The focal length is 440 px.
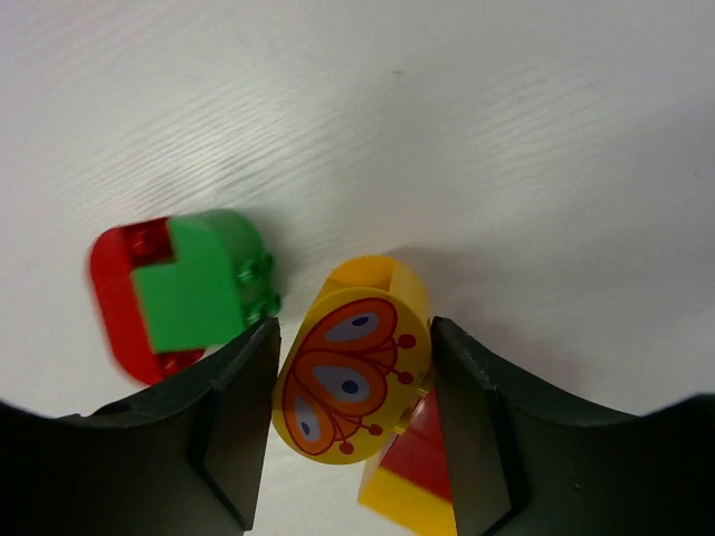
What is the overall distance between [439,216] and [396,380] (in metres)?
0.066

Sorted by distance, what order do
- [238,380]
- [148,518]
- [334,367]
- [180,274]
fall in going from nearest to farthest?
[148,518] → [238,380] → [334,367] → [180,274]

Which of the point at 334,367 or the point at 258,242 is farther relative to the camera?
the point at 258,242

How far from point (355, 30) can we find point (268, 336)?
10.9 centimetres

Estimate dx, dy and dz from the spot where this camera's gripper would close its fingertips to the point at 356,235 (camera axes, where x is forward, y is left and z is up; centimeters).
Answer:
(2.1, -0.1, 3.3)

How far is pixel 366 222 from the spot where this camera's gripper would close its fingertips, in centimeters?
4.2

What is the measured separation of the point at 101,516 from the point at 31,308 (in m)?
0.191

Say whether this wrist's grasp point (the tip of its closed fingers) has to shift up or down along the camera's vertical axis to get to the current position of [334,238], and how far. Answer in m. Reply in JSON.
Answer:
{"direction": "up", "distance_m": 0.032}

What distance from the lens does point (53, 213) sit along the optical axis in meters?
0.190

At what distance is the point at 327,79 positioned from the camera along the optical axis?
0.521 feet

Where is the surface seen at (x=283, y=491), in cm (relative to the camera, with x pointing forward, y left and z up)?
(20.3, 3.3, -10.5)

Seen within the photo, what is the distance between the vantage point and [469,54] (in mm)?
149

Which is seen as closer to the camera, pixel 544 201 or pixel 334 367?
pixel 334 367

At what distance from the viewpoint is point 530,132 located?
152mm

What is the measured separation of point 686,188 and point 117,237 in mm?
196

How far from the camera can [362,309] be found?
0.397 feet

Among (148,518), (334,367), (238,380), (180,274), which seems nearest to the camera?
(148,518)

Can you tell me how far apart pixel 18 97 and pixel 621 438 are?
0.232 metres

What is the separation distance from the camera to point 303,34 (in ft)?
0.514

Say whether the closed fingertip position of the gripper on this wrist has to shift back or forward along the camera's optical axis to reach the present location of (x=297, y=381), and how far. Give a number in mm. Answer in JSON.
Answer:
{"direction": "back", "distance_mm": 21}

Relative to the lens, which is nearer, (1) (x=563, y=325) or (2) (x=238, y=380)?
(2) (x=238, y=380)

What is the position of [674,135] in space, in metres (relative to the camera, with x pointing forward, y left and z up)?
(0.145, -0.107, 0.043)

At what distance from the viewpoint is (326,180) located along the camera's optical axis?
0.167 meters

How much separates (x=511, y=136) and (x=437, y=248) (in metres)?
0.047

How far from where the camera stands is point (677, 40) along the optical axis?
0.455 feet

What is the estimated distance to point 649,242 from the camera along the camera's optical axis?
15.3 cm

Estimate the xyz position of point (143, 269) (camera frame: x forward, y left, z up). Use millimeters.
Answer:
(153, 74, -1)
